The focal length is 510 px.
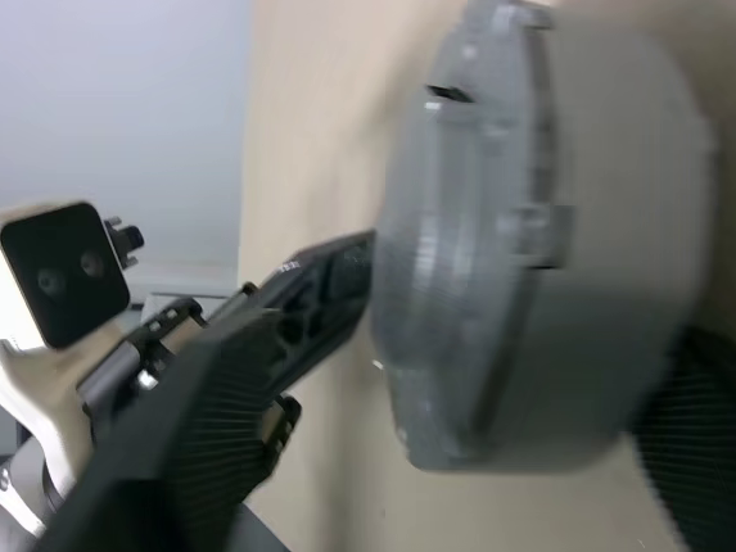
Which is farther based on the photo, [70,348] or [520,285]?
[70,348]

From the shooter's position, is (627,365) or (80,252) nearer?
(627,365)

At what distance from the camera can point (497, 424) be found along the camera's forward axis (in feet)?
0.247

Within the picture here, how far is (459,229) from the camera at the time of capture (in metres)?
0.074

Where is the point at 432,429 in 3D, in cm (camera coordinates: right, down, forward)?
(1.1, 2.6, 8.5)

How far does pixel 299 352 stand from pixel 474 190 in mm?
89

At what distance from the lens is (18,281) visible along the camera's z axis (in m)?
0.145

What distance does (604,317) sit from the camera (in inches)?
2.63

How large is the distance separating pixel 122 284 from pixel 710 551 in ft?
0.578

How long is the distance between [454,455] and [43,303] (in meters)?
0.132

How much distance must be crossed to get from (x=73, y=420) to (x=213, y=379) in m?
0.119

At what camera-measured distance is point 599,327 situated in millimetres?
67

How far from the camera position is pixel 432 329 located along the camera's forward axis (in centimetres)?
8.3

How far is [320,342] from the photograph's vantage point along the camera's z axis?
0.150 meters

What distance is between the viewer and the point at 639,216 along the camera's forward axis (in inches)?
2.65

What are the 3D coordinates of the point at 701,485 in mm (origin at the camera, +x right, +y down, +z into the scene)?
(47, 30, 70)
